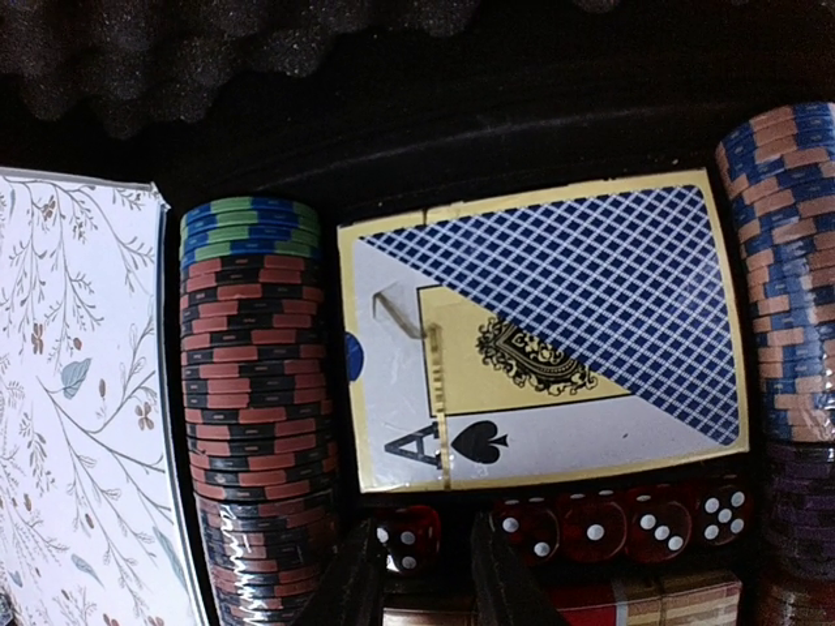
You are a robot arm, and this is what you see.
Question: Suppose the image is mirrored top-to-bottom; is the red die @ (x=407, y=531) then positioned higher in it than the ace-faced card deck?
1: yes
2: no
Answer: 1

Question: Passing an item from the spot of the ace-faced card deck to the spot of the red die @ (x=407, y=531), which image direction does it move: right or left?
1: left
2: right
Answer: 1

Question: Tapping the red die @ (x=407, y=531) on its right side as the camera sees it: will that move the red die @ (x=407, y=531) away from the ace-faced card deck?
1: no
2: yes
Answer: 2

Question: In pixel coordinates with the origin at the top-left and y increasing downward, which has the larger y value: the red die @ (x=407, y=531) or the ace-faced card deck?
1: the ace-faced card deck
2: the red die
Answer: 2

